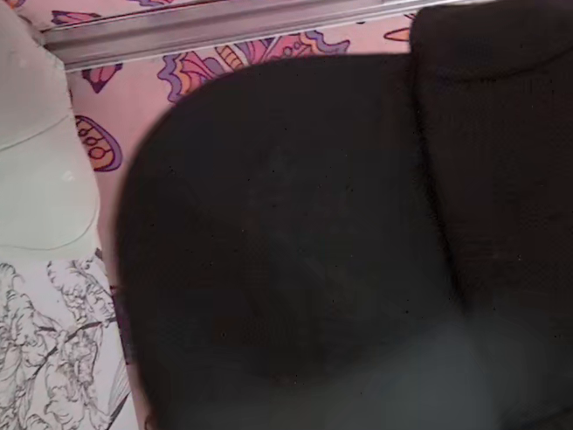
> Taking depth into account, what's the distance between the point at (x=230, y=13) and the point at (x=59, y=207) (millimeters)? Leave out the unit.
364
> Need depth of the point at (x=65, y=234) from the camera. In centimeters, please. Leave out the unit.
42.6
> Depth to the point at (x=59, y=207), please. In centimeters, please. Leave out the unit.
41.5
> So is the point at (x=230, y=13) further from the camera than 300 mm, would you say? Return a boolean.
true
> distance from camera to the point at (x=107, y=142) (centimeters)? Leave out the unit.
73.8
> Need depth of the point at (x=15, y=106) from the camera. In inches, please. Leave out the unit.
14.7
